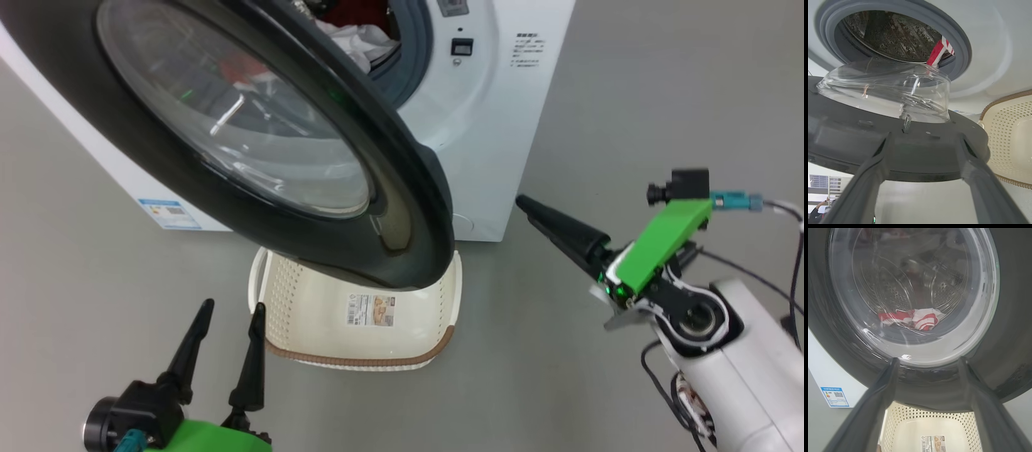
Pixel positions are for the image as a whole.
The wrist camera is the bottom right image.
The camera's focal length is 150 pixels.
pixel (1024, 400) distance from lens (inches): 24.3
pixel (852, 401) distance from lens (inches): 20.7
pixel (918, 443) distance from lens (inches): 18.4
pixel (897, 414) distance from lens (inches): 19.5
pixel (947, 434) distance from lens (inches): 19.4
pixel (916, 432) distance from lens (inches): 19.6
